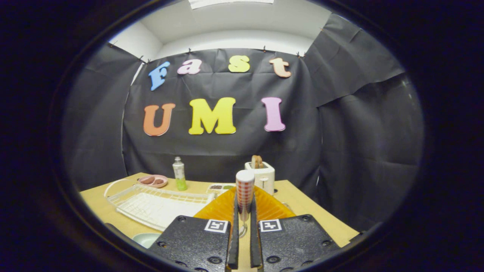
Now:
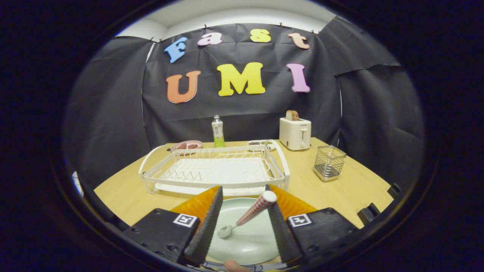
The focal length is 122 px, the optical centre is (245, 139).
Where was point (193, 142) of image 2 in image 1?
[160, 177]
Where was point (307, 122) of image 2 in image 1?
[269, 171]
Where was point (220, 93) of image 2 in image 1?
[190, 131]
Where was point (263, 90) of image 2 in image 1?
[233, 130]
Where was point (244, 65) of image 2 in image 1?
[216, 100]
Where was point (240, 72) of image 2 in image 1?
[212, 109]
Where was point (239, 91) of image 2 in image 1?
[209, 130]
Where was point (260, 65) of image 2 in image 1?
[233, 100]
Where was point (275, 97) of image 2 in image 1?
[246, 138]
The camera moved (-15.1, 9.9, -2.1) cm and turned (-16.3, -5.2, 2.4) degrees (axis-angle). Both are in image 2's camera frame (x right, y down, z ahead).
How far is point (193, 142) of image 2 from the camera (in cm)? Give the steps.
In image 1: (160, 177)
Lens distortion: too large to triangulate
Estimated depth: about 76.1 cm
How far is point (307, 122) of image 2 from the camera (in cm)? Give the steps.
In image 1: (269, 171)
Lens distortion: too large to triangulate
Estimated depth: about 54.1 cm
